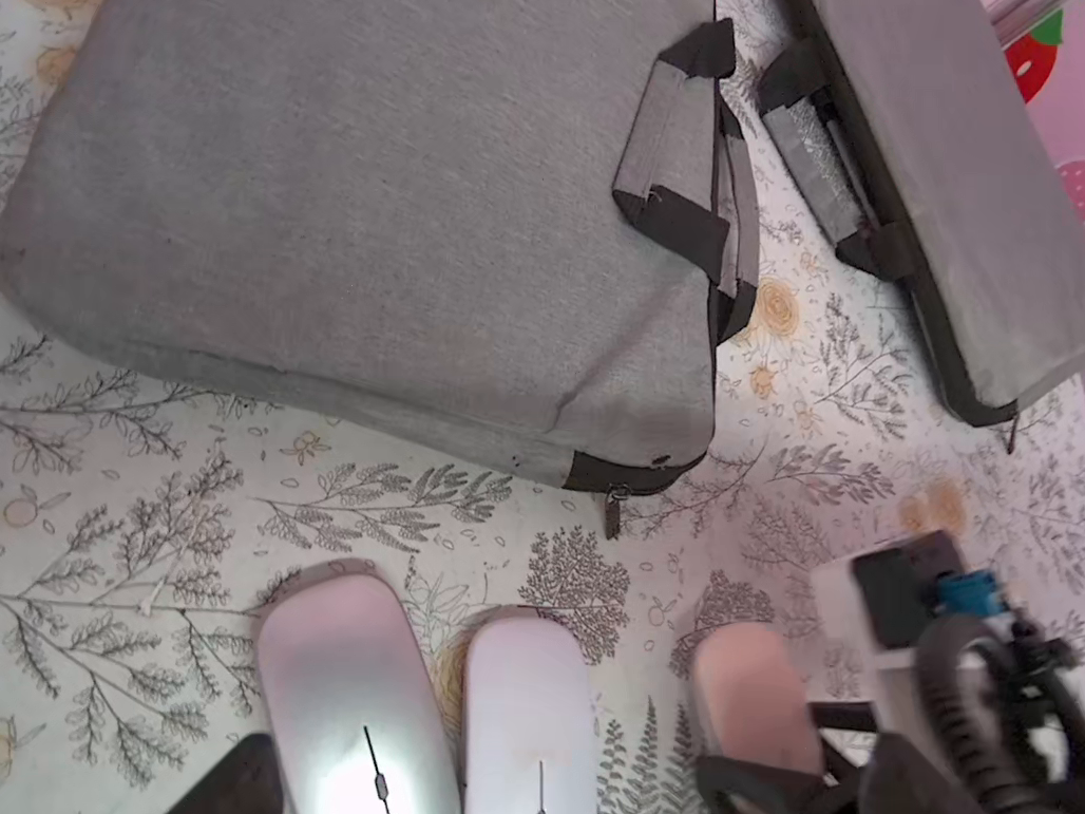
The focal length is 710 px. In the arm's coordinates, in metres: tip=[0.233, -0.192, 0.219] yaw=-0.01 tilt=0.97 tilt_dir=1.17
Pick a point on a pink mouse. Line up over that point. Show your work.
Pink mouse: pixel (755, 696)
Where the gripper would land: (320, 706)
Error right in the image ≈ 0.191 m
Error up in the image ≈ 0.001 m
Image right, in the arm's axes = (cos(yaw), sin(yaw)) = (cos(-0.01), sin(-0.01)) = (1.000, -0.010)
Image up, in the arm's axes = (-sin(yaw), cos(yaw)) = (0.010, 1.000)
Move = error right × image right + error up × image up = 0.191 × (1.000, -0.010) + 0.001 × (0.010, 1.000) = (0.191, -0.001) m
Target = tip + move = (0.233, -0.192) + (0.191, -0.001) = (0.424, -0.193) m
Distance to move = √(0.191² + (-0.001)²) = 0.191 m
Lined up to begin with (within 0.02 m)? 0.191 ≥ 0.02, so no
